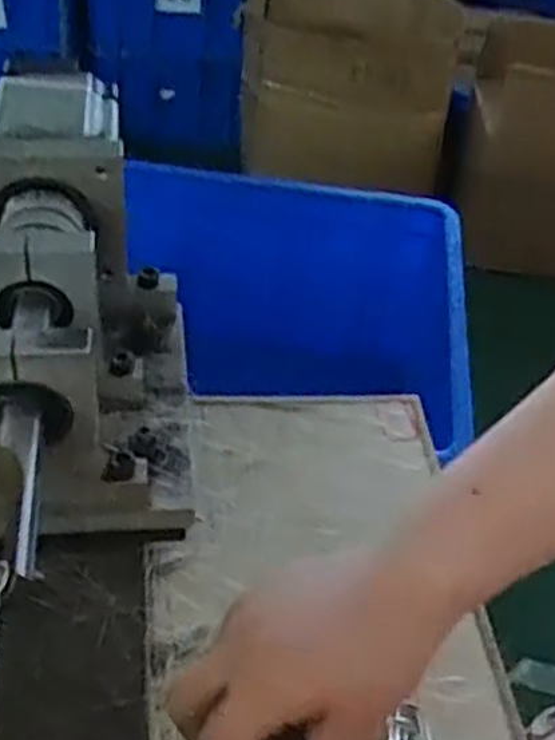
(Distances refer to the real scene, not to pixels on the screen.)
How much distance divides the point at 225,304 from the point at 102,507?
0.700 m

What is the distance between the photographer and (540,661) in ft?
4.074

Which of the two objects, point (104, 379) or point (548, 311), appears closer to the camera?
point (104, 379)

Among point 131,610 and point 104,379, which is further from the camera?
point 104,379

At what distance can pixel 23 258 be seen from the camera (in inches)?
15.78

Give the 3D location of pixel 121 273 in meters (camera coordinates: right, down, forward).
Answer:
(-0.087, -0.053, 0.503)

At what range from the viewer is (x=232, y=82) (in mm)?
1607

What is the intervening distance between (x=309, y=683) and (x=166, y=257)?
2.568 ft

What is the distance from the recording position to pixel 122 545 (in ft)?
1.474

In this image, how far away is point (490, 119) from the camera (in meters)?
1.747

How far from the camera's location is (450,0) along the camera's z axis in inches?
60.90

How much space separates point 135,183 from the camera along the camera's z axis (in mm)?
980

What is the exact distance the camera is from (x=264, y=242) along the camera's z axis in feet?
3.421

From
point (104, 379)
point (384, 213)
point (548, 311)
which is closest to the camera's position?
point (104, 379)

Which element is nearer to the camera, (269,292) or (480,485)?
(480,485)

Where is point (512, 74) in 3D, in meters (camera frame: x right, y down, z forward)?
(0.390, -0.490, 1.532)

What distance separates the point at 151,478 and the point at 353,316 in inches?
26.77

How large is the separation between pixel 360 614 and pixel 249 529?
0.182 meters

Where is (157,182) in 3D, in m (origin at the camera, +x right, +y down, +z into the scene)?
(-0.131, -0.202, 0.987)

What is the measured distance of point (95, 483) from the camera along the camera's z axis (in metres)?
0.413

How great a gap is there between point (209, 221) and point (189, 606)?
0.622 m

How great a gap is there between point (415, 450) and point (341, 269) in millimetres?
495

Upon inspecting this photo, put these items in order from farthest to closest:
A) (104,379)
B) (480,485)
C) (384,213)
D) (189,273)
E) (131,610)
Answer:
(189,273), (384,213), (104,379), (131,610), (480,485)
